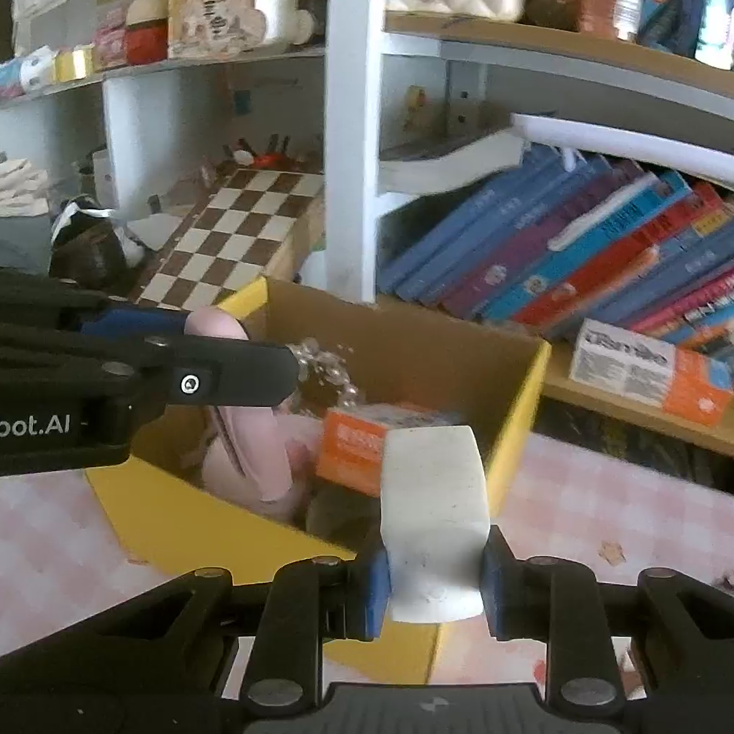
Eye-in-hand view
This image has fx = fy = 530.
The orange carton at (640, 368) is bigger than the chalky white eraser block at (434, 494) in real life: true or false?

true

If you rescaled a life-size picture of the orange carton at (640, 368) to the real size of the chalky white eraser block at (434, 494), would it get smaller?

yes

